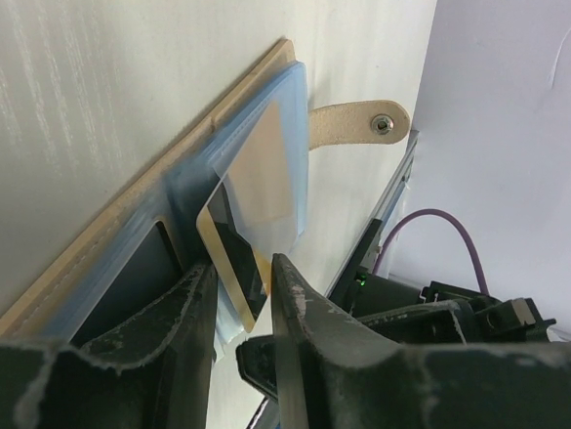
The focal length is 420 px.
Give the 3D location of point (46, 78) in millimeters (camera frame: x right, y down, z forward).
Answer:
(-45, -26, 75)

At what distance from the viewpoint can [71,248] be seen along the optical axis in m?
0.092

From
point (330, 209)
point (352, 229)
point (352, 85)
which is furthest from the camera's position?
point (352, 229)

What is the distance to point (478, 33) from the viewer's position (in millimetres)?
522

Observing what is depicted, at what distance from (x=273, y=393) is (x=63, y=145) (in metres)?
0.111

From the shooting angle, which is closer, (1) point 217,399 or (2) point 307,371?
(2) point 307,371

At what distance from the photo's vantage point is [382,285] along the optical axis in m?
0.394

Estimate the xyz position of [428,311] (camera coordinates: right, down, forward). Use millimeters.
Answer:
(53, 36, 163)

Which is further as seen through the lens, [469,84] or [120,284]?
[469,84]

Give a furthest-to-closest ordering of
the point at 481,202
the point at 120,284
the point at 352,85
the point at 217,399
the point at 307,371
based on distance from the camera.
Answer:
the point at 481,202, the point at 352,85, the point at 217,399, the point at 120,284, the point at 307,371

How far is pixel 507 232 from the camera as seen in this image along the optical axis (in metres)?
0.648

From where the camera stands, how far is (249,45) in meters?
0.138

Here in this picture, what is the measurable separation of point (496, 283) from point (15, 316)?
0.739 metres

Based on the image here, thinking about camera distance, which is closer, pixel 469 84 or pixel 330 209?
pixel 330 209

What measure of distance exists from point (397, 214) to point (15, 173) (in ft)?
1.928

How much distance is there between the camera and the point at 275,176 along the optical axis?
0.158 m

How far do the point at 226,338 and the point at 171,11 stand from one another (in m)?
0.125

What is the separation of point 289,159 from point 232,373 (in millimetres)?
114

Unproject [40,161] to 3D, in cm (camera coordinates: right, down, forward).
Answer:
(-4.8, -1.0, 7.9)

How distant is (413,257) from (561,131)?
0.292 meters

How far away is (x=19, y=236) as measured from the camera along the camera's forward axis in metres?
0.079

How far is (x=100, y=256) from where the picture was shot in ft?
0.320

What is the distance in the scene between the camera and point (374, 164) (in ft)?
1.295
